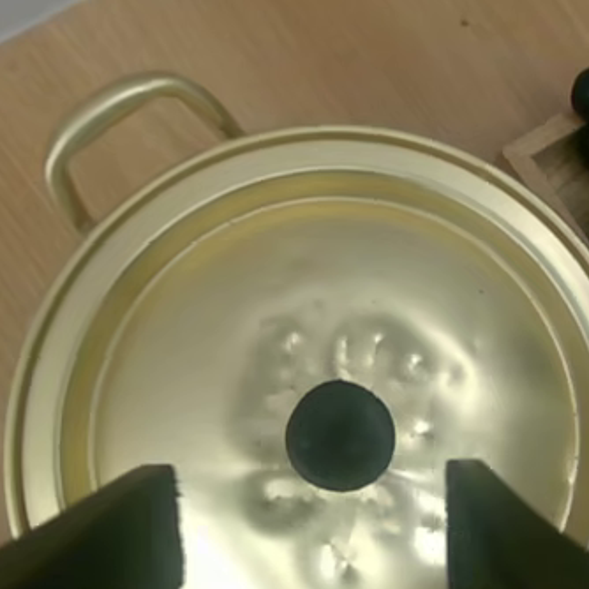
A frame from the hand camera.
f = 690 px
Can I get the width of the knob at pixel [339, 434]?

2.5 centimetres

I want to know how far the knob at pixel [339, 434] is from the camera.

Depth: 15.7 centimetres.

